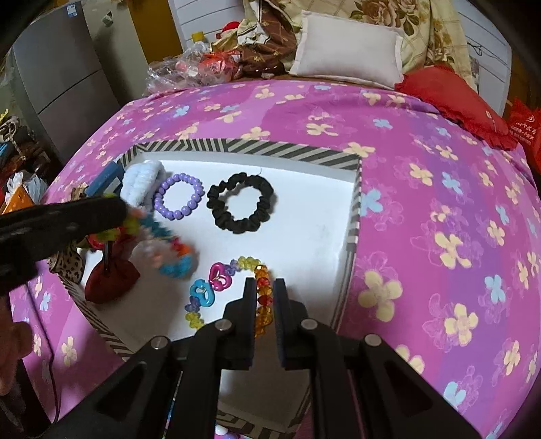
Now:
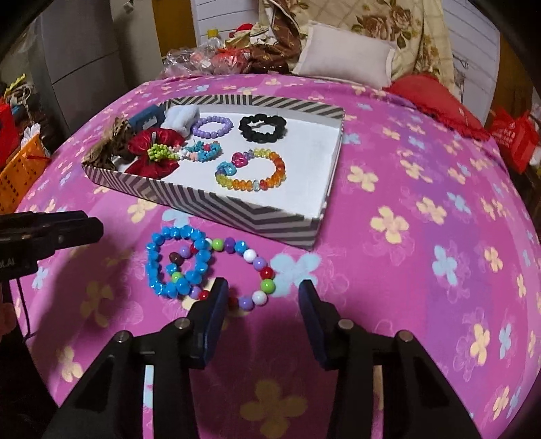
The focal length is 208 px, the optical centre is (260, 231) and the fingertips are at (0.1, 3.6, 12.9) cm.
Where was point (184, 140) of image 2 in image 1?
[143, 228]
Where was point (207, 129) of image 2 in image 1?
[171, 204]
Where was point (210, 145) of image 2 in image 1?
[174, 238]
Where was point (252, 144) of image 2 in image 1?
[227, 234]
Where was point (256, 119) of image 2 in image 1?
[231, 183]
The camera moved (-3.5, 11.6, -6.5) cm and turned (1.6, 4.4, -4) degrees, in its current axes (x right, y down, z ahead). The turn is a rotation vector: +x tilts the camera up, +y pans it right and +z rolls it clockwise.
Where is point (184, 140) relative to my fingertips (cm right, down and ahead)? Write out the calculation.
Same point in image 1: (143, 228)
Lens distortion: too large to triangulate
Depth by eye: about 25.3 cm
Right of the camera: about -10.6 cm
Down from the camera: about -12.5 cm
Offset = (right, down, depth) - fingertips = (-10.6, -12.5, 25.3) - (0.1, 3.6, 12.9) = (-10.7, -16.1, 12.4) cm
Is that point where the fingertips would close? no
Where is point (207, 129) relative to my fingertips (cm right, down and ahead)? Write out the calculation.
Same point in image 1: (171, 204)
Lens distortion: too large to triangulate
Depth by eye: about 28.4 cm
Right of the camera: about -8.2 cm
Down from the camera: about -15.6 cm
Offset = (right, down, depth) - fingertips = (-8.2, -15.6, 28.4) - (0.1, 3.6, 12.9) = (-8.3, -19.2, 15.5) cm
Is that point where the fingertips would close? no
